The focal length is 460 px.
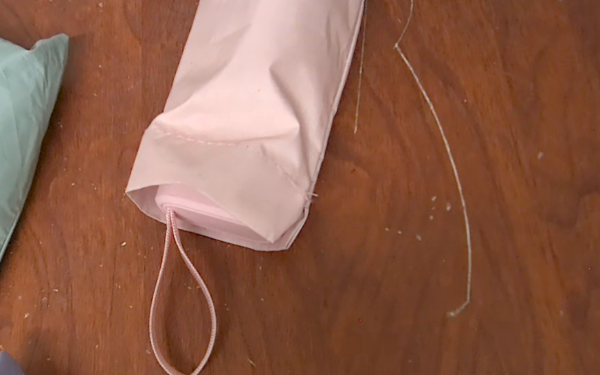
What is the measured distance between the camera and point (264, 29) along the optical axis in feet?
0.602

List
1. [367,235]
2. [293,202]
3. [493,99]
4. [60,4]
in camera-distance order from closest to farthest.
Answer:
[293,202] < [367,235] < [493,99] < [60,4]

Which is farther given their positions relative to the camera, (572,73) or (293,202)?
(572,73)

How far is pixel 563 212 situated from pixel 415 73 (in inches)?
3.03

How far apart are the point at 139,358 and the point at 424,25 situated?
0.605ft

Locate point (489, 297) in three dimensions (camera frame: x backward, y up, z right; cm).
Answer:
(-18.8, -4.0, 6.7)

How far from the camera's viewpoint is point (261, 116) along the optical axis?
6.94 inches

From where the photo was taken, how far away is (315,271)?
19.0 cm

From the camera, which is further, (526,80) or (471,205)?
(526,80)

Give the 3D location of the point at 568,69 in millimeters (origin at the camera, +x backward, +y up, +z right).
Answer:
(-223, 41, 103)

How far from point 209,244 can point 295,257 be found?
0.036 metres

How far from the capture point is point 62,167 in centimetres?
21.1

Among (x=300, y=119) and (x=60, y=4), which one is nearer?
(x=300, y=119)

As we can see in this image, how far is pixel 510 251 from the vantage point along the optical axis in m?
0.195

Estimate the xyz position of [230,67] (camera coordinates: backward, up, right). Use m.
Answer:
(-0.179, 0.041, -0.028)

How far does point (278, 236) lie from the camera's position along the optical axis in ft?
0.565

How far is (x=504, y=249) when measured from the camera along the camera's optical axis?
195 millimetres

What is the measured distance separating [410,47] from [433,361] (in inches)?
4.97

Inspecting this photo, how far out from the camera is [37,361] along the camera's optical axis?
0.576 ft

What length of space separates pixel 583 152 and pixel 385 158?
2.81 inches

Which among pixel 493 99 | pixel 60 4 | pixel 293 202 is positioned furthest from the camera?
pixel 60 4

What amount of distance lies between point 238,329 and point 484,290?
3.65 inches

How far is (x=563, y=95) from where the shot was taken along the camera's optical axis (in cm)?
21.9
